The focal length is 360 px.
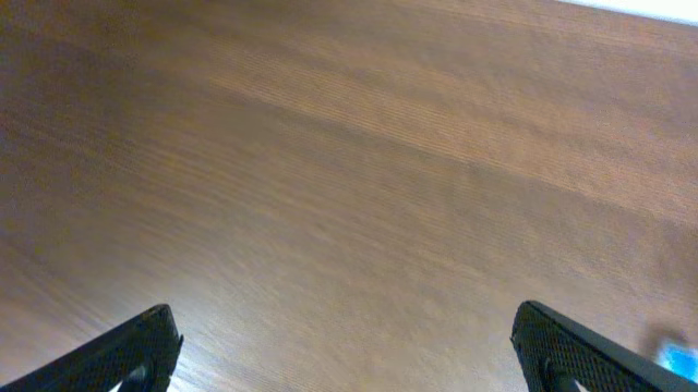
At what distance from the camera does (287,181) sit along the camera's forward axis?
31.9 centimetres

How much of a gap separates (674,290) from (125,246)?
0.467 m

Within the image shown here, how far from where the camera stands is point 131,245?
345mm

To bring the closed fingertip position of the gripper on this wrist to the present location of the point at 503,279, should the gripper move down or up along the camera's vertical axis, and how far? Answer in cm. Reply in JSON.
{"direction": "down", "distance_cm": 3.2}

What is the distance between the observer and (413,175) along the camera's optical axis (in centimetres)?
29.8

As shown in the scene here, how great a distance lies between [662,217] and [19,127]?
61.3 cm

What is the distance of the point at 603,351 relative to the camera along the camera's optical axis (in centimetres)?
6.5

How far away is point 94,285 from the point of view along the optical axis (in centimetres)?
35.0

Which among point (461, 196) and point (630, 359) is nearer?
point (630, 359)

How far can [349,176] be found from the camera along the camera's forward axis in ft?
1.013

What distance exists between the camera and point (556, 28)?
0.936 feet

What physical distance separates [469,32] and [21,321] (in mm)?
521

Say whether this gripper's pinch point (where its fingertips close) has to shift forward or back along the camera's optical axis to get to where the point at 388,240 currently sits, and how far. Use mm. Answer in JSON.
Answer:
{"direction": "forward", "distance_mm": 203}

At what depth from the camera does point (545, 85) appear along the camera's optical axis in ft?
0.931

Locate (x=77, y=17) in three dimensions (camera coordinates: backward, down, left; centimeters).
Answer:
(-37.9, -19.4, 29.4)

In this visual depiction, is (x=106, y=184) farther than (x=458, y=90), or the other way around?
(x=106, y=184)

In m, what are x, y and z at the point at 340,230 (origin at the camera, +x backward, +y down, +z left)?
(-0.307, 0.029, 0.008)

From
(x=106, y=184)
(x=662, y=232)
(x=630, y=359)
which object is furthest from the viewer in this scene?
(x=106, y=184)

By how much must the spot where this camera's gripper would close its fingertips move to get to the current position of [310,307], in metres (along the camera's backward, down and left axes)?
(-0.211, 0.062, 0.033)

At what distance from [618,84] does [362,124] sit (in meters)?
0.204

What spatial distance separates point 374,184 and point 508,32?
0.554 ft

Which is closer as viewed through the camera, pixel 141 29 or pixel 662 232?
pixel 662 232

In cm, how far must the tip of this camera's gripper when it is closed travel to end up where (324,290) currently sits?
21.6

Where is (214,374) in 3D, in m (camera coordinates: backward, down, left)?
(-0.319, 0.161, 0.123)

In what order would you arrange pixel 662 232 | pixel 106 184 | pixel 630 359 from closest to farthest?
pixel 630 359
pixel 662 232
pixel 106 184

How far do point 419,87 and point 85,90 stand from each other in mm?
346

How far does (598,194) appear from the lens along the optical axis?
271mm
